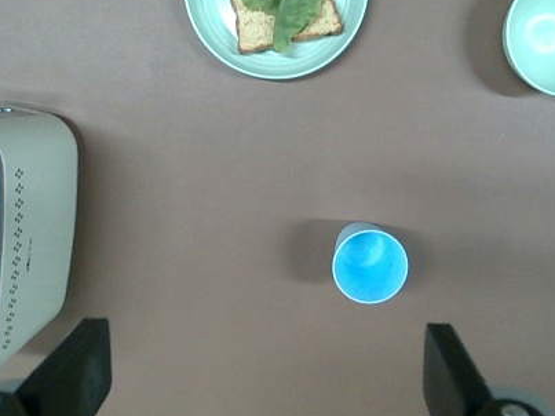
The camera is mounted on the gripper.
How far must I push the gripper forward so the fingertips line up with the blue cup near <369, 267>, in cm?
Roughly 42.3 cm.
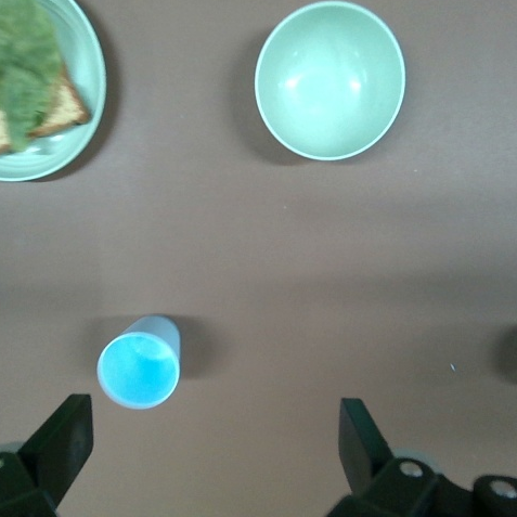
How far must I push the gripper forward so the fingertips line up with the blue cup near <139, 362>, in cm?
Roughly 29.7 cm.
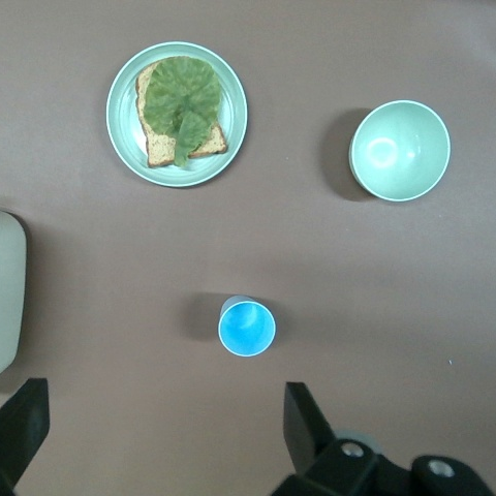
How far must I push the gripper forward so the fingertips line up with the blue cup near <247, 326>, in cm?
Roughly 42.5 cm.
